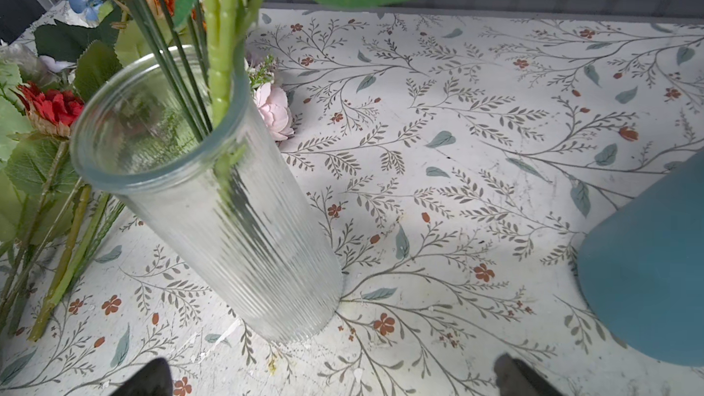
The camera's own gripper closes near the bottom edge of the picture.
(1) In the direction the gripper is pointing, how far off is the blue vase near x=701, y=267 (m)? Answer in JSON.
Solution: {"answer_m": 0.067}
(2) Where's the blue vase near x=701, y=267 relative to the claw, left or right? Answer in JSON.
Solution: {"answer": "right"}
